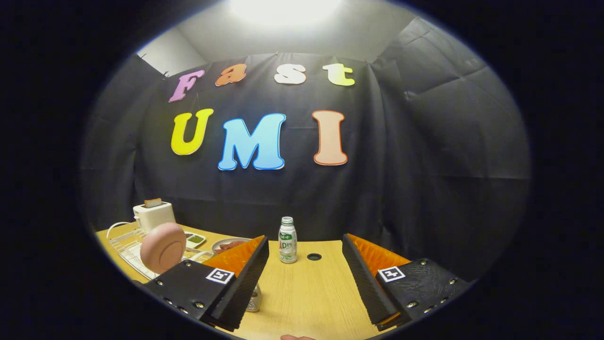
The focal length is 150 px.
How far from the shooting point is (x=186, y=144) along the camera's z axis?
2.189ft

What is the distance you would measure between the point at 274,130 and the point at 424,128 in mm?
681

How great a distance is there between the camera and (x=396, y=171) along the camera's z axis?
0.656 meters

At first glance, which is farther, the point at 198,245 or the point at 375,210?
the point at 375,210

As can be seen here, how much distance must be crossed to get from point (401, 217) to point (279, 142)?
69.3 centimetres

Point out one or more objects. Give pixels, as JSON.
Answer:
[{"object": "dish rack", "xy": [130, 250]}, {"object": "pink plate", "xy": [163, 248]}, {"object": "table", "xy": [306, 292]}]

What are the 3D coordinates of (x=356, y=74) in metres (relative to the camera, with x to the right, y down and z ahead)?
(0.317, -0.743, 0.740)

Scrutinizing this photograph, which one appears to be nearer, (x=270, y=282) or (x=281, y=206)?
(x=270, y=282)

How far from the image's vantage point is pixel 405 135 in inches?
23.35

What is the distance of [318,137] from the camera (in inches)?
27.57

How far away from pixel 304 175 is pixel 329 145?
20.1 centimetres

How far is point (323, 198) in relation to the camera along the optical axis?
701 mm

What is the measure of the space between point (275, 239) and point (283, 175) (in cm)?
35.5

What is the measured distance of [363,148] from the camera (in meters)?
0.722

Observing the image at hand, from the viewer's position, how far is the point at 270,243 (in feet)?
2.028

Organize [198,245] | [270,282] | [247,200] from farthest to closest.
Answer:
[247,200]
[198,245]
[270,282]

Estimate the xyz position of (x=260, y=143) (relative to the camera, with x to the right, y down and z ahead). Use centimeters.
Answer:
(-22.0, -17.7, 68.9)

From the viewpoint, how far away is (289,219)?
0.464 m
